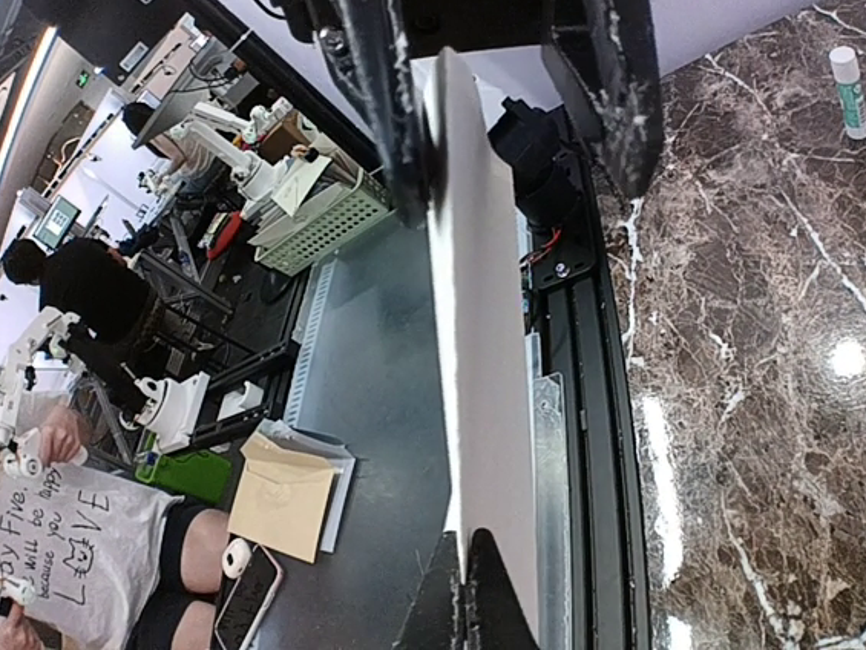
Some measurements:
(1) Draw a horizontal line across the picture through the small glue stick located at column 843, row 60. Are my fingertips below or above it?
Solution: below
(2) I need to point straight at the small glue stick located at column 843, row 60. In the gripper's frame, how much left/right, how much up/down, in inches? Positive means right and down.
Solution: 11.9, -4.4
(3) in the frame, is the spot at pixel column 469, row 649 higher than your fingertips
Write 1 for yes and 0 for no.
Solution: 0
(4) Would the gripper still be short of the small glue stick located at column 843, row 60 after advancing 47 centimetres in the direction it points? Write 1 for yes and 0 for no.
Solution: 0
